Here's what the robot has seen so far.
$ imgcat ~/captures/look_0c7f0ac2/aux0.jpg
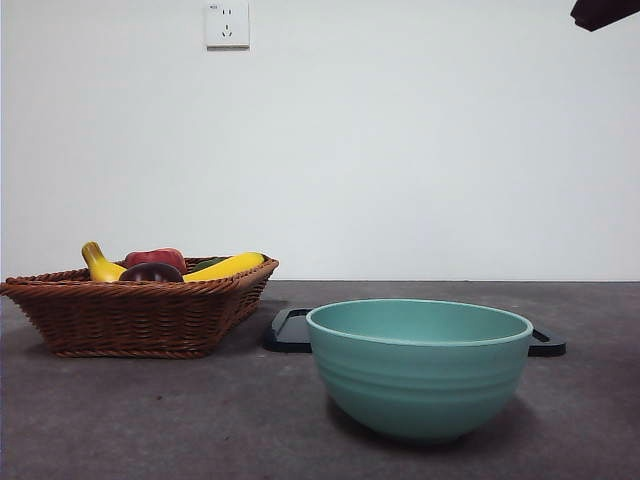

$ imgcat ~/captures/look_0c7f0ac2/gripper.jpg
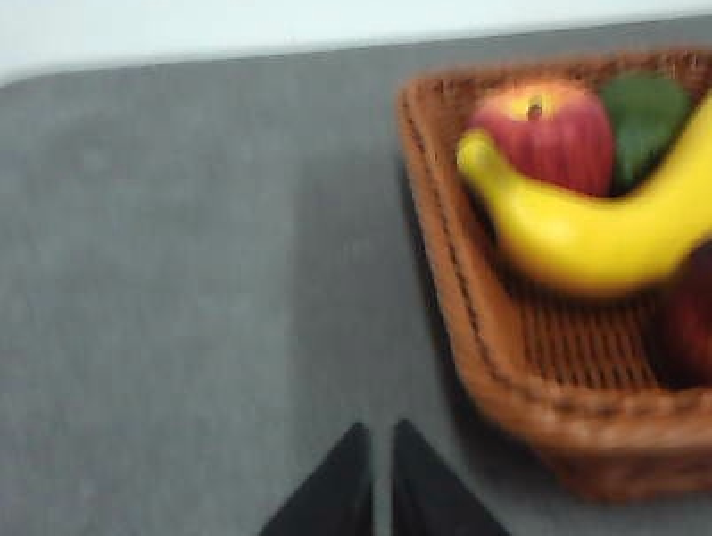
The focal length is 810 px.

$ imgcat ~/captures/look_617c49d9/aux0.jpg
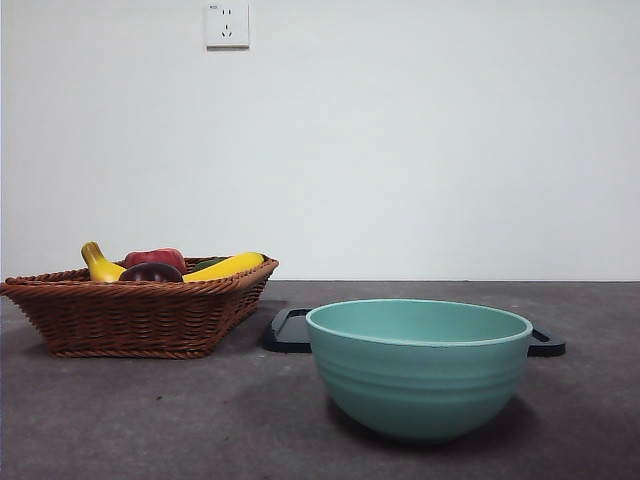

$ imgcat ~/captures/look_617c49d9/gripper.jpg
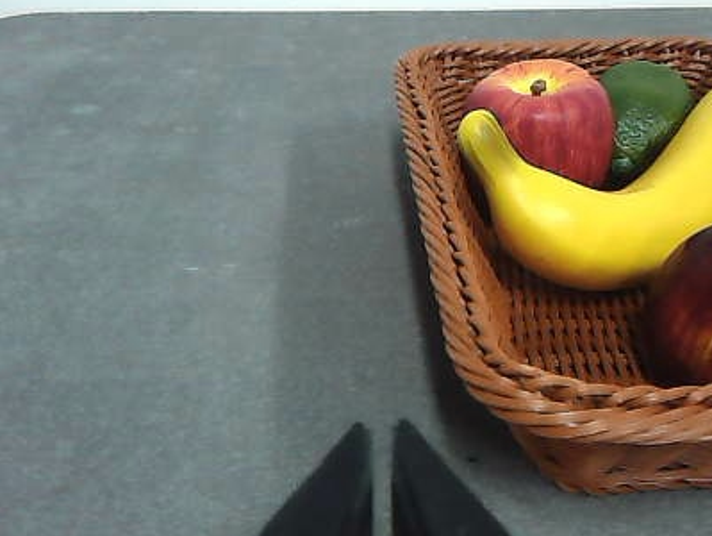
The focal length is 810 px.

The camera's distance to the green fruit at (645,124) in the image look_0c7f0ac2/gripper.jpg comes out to 0.379m.
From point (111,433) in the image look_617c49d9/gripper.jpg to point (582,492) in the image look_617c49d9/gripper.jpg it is 0.159m.
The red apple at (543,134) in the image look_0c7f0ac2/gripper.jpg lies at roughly 0.340m from the camera.
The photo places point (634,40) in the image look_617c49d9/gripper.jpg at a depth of 0.441m.
